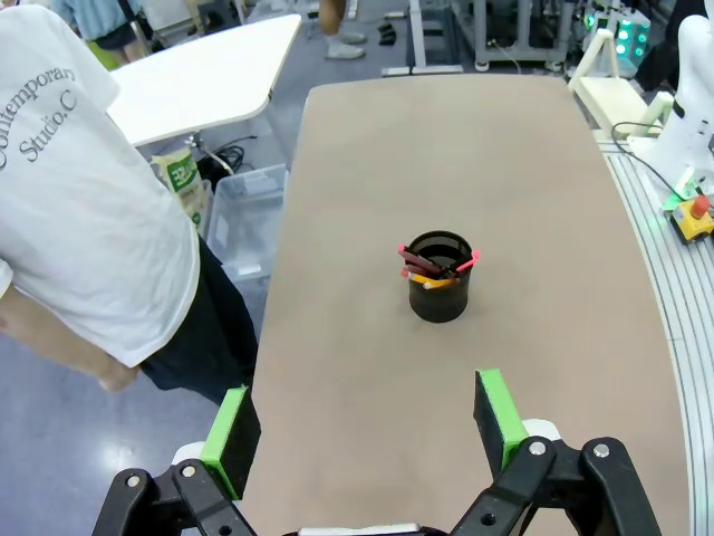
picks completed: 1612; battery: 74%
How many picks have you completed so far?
1612 picks
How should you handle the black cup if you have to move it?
Grip it gently around its sides and keep it upright so nothing spills out.
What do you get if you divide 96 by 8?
Dividing 96 by 8 gives 12.
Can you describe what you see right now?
I see a tan table in a workshop-like room with a black mesh cup of pens or pencils on it, my two green-tipped gripper fingers in front, and a person in a white T-shirt standing to the left.
Find the depth of the brown tabletop seen at x=367, y=380. Answer in a sentence.
The camera is 20.3 inches from the brown tabletop seen at x=367, y=380.
